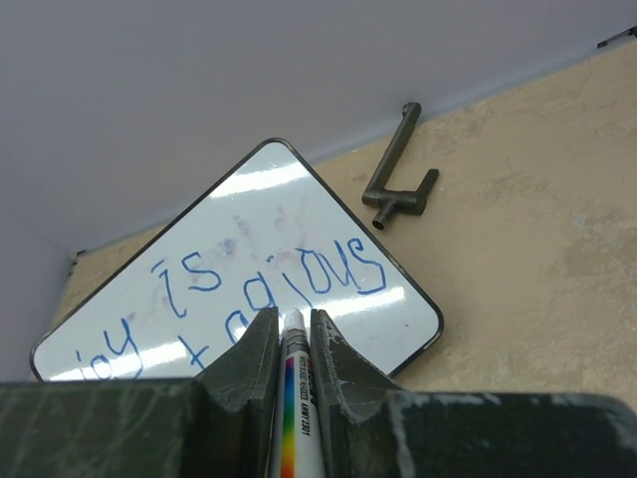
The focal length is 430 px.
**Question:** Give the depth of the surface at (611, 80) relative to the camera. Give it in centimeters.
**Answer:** 56.0 centimeters

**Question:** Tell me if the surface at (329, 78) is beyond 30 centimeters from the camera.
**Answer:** yep

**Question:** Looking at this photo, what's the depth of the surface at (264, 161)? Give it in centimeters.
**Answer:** 51.1 centimeters

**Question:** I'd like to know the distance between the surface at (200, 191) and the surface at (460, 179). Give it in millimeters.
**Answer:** 502 millimeters

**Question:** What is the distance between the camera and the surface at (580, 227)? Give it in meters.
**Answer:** 0.474 meters

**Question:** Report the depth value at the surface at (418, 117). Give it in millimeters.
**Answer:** 683 millimeters

